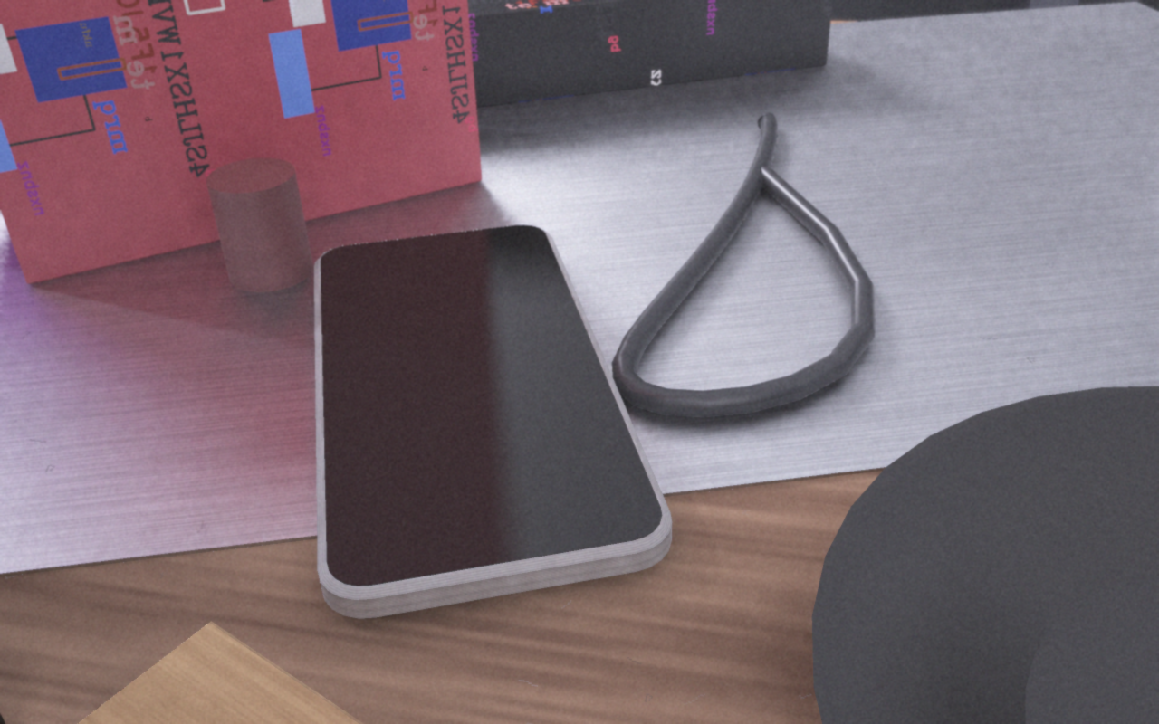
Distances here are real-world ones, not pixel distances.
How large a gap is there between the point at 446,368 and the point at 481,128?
18.0 cm

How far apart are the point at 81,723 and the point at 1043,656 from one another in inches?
6.10

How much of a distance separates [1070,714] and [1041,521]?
0.041m

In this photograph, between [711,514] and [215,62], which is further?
[215,62]

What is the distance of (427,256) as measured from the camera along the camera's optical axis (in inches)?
12.11

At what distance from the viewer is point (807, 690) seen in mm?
187

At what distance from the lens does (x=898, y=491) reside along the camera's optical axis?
200 mm

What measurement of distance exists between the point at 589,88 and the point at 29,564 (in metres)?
0.295

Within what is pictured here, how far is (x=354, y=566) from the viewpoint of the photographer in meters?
0.203

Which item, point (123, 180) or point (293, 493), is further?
point (123, 180)

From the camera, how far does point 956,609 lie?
18.8 centimetres

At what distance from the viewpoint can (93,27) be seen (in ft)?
0.954

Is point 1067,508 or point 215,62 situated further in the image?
point 215,62

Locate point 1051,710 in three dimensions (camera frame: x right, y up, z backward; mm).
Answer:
(79, -59, -177)

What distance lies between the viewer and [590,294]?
30.3cm

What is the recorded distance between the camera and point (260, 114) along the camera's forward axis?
12.73 inches

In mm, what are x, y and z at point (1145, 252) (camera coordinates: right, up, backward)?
(169, 33, -315)
